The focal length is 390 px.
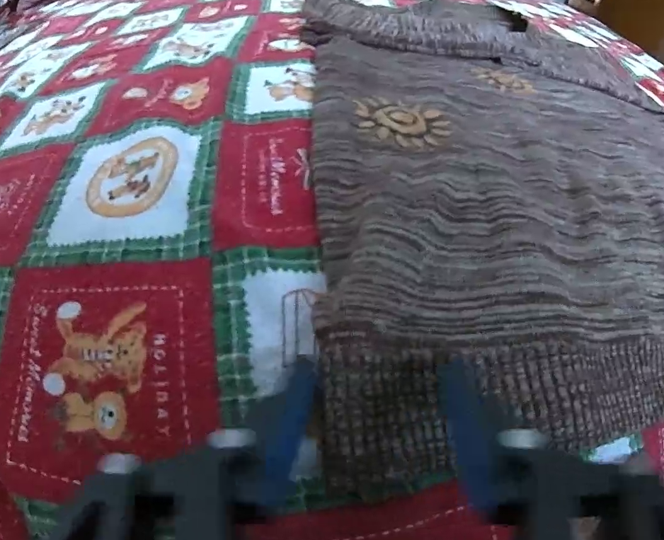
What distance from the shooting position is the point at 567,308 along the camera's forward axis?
0.422ft

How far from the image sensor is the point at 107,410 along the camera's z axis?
10.5cm

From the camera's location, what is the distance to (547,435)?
10.4 cm

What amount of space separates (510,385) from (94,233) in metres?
0.171

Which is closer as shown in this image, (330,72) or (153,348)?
(153,348)

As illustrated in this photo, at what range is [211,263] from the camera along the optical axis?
138 millimetres

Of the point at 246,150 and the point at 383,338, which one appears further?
the point at 246,150

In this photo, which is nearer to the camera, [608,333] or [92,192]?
[608,333]

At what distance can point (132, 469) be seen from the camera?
0.065 meters

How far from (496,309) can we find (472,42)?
12.52 inches

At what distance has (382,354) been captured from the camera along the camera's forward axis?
119 millimetres

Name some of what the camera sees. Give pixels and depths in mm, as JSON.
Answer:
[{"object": "bed", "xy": [123, 281], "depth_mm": 130}, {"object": "brown knit sweater", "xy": [513, 231], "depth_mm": 149}]

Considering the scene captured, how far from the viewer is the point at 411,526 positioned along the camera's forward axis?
9.6 centimetres

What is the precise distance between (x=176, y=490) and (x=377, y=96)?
220 millimetres

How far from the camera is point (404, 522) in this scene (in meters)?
0.096

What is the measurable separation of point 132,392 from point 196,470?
0.191 feet

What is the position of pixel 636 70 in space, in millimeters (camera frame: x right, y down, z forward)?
(509, -347, 437)

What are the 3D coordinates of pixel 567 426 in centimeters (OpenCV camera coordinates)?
(7.8, 5.4, 10.4)
